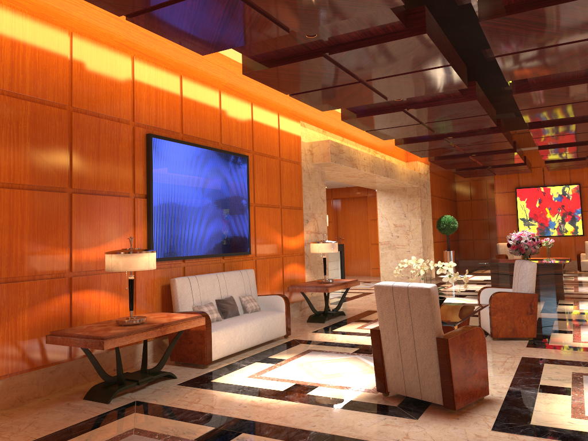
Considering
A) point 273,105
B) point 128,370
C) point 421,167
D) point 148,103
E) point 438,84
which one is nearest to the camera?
point 128,370

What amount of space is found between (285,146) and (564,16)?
482cm

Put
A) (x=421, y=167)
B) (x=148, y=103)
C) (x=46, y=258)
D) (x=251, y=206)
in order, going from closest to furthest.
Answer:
(x=46, y=258), (x=148, y=103), (x=251, y=206), (x=421, y=167)

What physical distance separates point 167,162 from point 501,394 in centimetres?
421

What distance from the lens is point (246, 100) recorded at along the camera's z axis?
7.70m

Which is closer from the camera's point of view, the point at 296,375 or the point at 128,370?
the point at 296,375

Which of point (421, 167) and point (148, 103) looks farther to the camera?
point (421, 167)

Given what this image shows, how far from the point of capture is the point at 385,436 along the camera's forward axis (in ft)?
11.2

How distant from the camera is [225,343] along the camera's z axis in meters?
5.63

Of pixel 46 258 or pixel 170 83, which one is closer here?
pixel 46 258

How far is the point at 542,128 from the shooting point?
9663 millimetres

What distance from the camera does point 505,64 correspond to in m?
5.90

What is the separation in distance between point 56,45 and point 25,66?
1.42 feet

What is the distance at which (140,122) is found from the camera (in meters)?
5.73

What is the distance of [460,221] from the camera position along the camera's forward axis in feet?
68.5

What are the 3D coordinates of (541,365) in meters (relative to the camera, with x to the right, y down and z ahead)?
(2.47, 1.65, 5.09)

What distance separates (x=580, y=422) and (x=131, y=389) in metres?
3.69

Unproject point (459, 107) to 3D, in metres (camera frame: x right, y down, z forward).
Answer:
(2.56, -1.43, 7.88)

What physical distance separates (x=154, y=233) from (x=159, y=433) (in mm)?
2582

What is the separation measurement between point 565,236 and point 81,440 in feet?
56.3

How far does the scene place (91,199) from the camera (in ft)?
16.7

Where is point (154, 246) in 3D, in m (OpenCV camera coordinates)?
(-1.57, 0.52, 5.72)

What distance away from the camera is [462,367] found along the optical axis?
3832 millimetres
